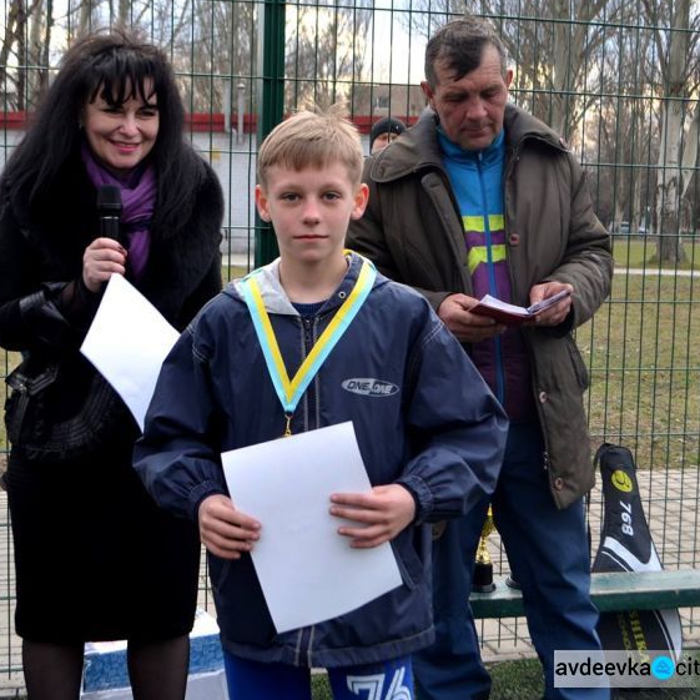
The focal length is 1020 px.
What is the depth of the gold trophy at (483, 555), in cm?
361.7
